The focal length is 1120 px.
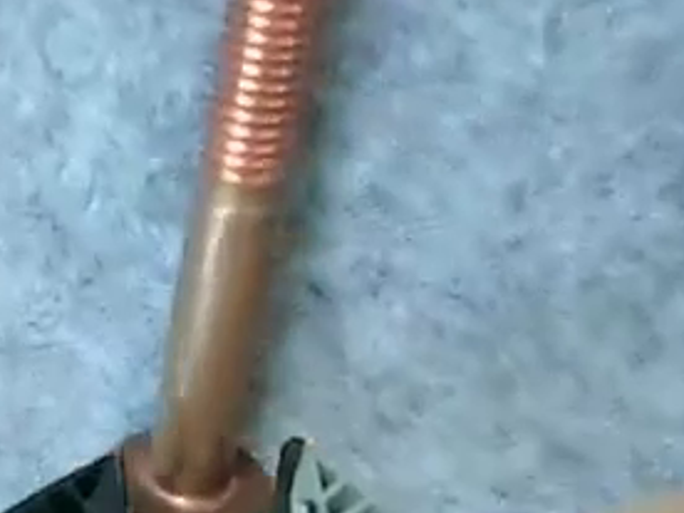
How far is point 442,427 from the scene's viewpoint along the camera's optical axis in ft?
0.460

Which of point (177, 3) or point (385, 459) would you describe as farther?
point (385, 459)

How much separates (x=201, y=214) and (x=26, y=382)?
3.1 cm

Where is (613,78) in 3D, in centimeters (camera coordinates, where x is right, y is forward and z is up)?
(2.7, 12.1, 1.8)

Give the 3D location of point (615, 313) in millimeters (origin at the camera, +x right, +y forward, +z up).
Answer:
(31, 136, -7)

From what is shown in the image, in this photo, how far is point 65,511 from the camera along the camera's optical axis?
0.368 ft

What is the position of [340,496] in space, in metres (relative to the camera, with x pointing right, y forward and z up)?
(0.000, 0.114, -0.025)

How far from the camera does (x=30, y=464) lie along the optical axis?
13.1 centimetres

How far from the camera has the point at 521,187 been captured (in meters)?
0.126

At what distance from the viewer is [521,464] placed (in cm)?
14.5

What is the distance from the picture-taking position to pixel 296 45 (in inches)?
4.19

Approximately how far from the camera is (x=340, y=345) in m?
0.131

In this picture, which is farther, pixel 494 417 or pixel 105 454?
pixel 494 417

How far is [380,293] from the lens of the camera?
129 millimetres

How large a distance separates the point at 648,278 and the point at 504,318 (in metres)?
0.017

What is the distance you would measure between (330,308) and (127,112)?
0.033m

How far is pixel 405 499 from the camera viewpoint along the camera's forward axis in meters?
0.145

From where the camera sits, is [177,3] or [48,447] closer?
[177,3]

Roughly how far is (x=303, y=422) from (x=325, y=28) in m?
0.049

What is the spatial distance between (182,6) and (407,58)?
24mm
